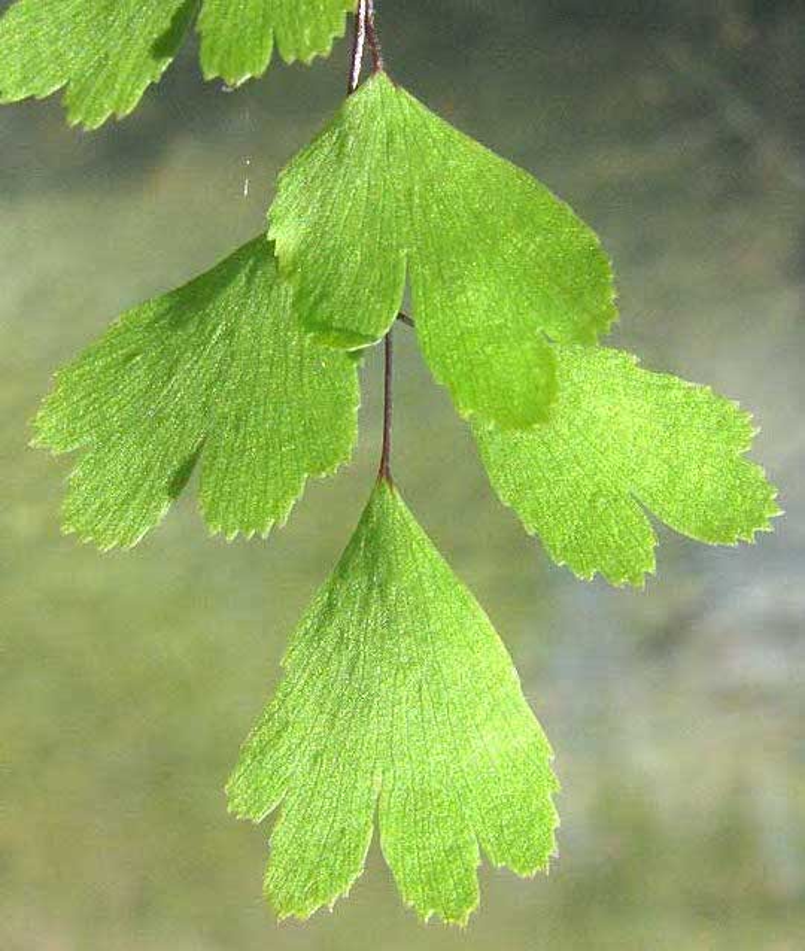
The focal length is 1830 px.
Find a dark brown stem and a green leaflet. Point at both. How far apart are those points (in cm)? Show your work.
Dark brown stem: pixel (386, 409), depth ≈ 7.8 cm
Green leaflet: pixel (395, 735), depth ≈ 8.0 cm
Offset across the image ≈ 1.4 cm
Depth offset = 8.0 - 7.8 = 0.2 cm
Straight-line distance = sqrt(offset across the image^2 + depth offset^2) = sqrt(1.4^2 + 0.2^2) = 1.4 cm
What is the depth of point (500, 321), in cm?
6.9
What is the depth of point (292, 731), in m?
0.081
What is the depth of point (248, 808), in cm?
8.0
